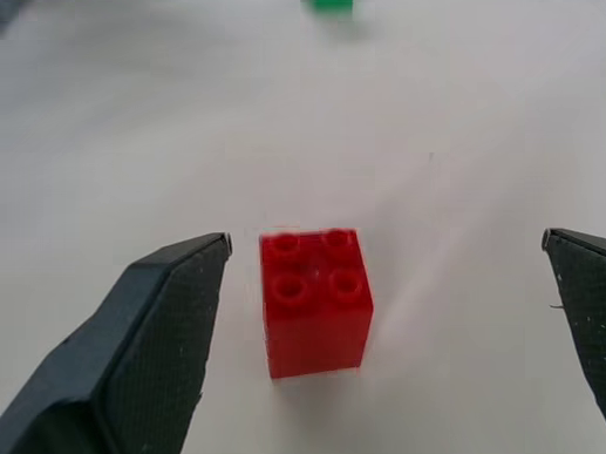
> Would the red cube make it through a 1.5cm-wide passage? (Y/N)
N
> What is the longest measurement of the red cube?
4.7cm
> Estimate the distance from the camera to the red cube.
13.5cm
